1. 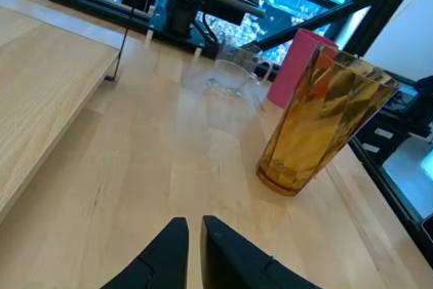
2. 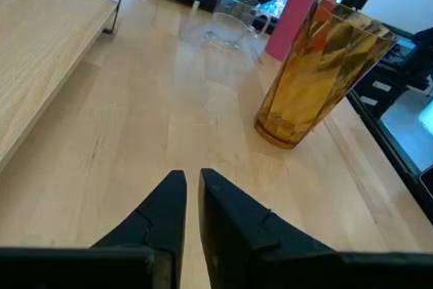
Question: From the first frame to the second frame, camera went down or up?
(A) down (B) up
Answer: (A)

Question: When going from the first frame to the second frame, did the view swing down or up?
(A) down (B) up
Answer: (A)

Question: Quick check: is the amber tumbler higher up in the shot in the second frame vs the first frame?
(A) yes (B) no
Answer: (A)

